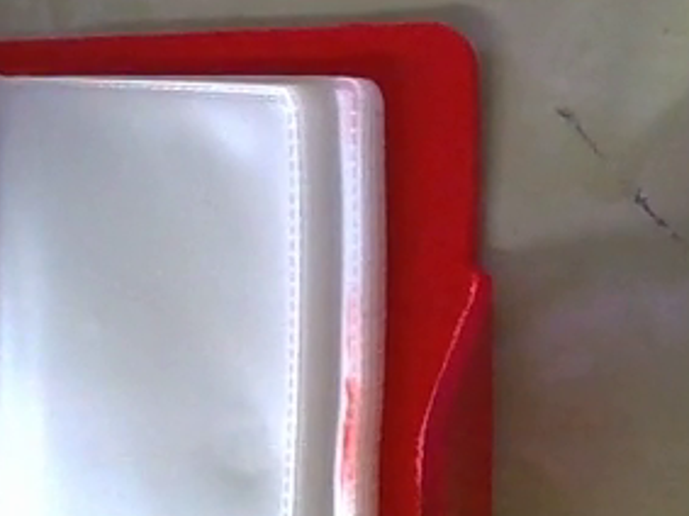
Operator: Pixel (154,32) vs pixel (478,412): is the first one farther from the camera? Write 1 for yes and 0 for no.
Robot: 1
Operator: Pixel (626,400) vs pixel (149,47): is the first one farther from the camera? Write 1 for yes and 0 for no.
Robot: 0
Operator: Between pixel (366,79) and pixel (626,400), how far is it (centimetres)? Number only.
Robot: 4.9
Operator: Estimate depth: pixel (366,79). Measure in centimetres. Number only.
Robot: 11.5
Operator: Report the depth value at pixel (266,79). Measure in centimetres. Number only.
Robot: 11.9
